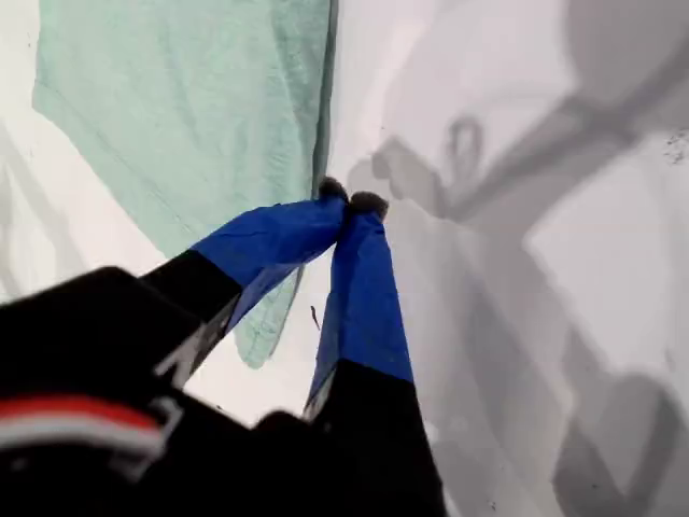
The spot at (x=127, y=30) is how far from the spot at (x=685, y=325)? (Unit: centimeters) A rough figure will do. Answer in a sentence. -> The distance separating the spot at (x=685, y=325) and the spot at (x=127, y=30) is roughly 24 centimeters.
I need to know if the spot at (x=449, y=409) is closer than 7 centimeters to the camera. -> no
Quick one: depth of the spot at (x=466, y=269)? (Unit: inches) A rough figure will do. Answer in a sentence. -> Seen from the camera, the spot at (x=466, y=269) lies at a depth of 6 inches.
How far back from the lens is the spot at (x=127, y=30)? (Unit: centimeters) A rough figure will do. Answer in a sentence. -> The camera is separated from the spot at (x=127, y=30) by 24 centimeters.
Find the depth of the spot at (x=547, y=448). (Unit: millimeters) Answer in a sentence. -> Along the camera's viewing axis, the spot at (x=547, y=448) is 153 millimeters out.
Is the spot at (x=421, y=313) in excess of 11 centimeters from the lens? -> yes
